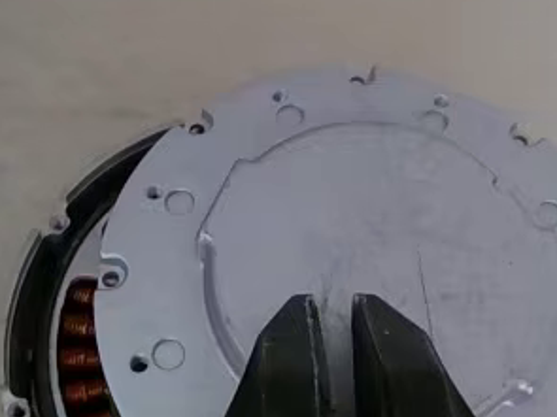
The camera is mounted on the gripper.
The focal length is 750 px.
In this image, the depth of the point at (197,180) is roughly 4.5 inches.
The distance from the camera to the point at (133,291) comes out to 4.1 inches.
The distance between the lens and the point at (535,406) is 3.9 inches.
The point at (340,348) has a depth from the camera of 3.9 inches.
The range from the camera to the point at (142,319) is 4.0 inches.
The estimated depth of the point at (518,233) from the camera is 4.4 inches.
